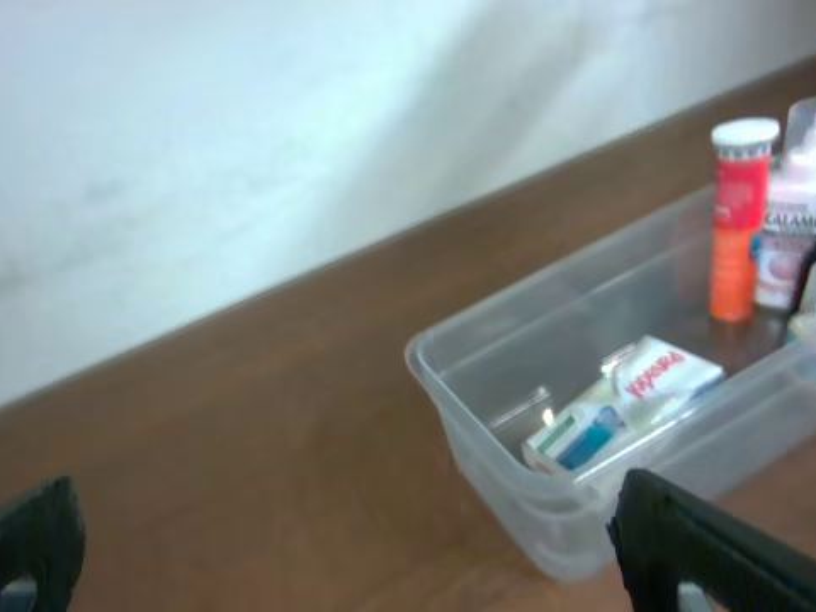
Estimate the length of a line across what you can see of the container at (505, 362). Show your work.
Actual size ~ 15.8 cm
Opposite edges: (578, 252), (726, 490)
Size in pixels = sqrt((726 - 578)**2 + (490 - 252)**2) = 280 px
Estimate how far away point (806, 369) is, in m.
0.276
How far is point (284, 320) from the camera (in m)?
0.576
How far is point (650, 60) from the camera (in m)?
0.671
